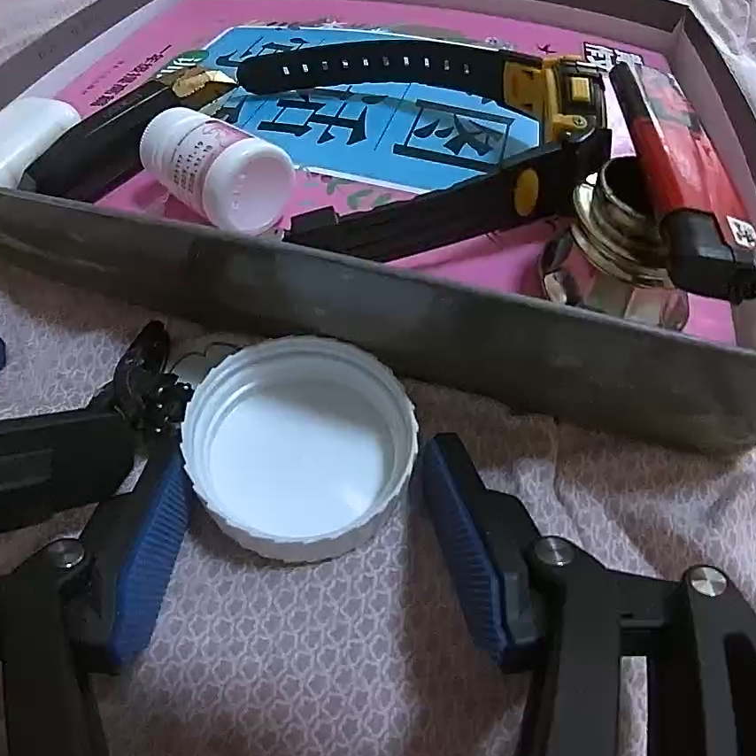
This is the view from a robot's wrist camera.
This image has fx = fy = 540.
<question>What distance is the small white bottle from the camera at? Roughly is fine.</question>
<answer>13 centimeters</answer>
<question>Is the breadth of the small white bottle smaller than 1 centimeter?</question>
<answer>no</answer>
